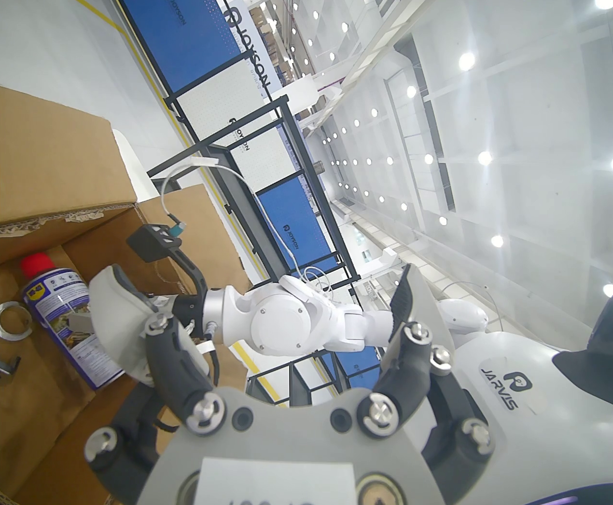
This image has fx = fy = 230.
The estimated depth of the point at (358, 36) from the camera is 4.4 meters.
In this image, the depth of the point at (415, 123) is roughly 4.9 meters.
Of the point at (358, 111) and the point at (341, 49), the lower depth value goes to the point at (341, 49).
